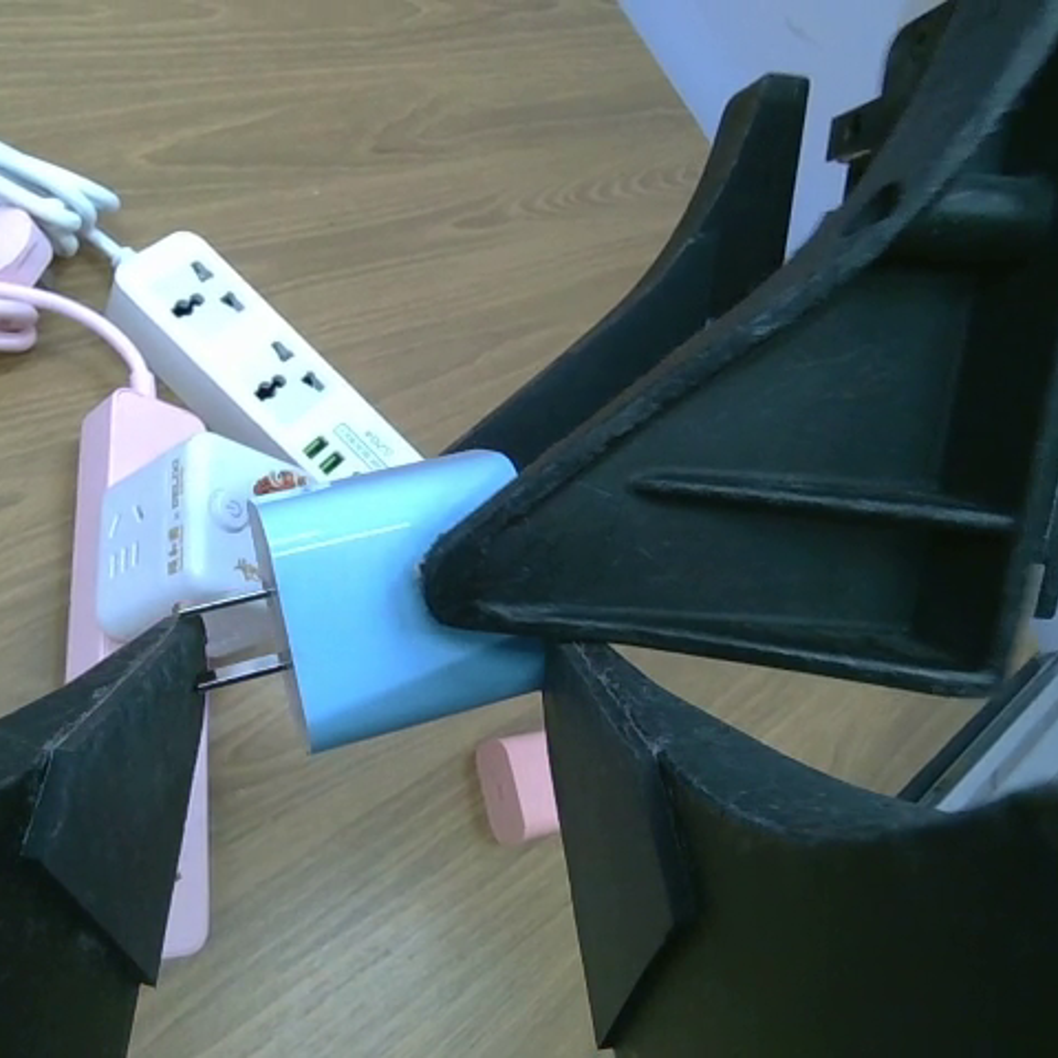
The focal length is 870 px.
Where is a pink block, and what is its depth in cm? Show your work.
Location: (514, 765)
Edges: (508, 736), (527, 840)
Apparent size = √((527 - 508)² + (840 - 736)²) = 106 px
True size ≈ 4.1 cm
Distance from the camera = focal length · true size / apparent size = 870 · 4.1 / 106 = 33.7 cm
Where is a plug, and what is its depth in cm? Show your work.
Location: (375, 666)
Edges: (375, 471), (433, 716)
Apparent size = √((433 - 375)² + (716 - 471)²) = 252 px
True size ≈ 4.0 cm
Distance from the camera = focal length · true size / apparent size = 870 · 4.0 / 252 = 13.8 cm
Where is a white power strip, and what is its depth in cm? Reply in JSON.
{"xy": [210, 336], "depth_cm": 36.2}
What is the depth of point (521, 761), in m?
0.350
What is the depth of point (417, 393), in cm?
43.8
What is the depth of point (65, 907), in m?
0.088
